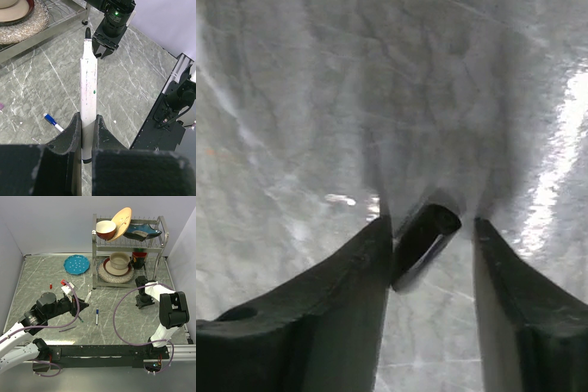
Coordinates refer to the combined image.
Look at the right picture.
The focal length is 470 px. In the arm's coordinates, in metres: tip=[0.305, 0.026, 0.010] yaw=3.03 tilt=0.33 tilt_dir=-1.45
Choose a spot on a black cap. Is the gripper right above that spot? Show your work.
Black cap: at (426, 228)
Where the gripper would land: (429, 232)
Offset right in the picture ≈ -0.001 m
Offset up in the picture ≈ 0.005 m
Picture right, in the arm's axes = (cos(yaw), sin(yaw)) = (cos(3.03), sin(3.03)) = (-0.994, 0.111)
Picture up, in the arm's axes = (-sin(yaw), cos(yaw)) = (-0.111, -0.994)
Move = offset right · picture right + offset up · picture up = -0.001 · (-0.994, 0.111) + 0.005 · (-0.111, -0.994) = (0.000, -0.005) m
Target = tip + move = (0.305, 0.026) + (0.000, -0.005) = (0.305, 0.021) m
Length of the move = √(0.000² + (-0.005)²) = 0.005 m
Lined up (within 0.02 m)? 0.005 < 0.02, so yes
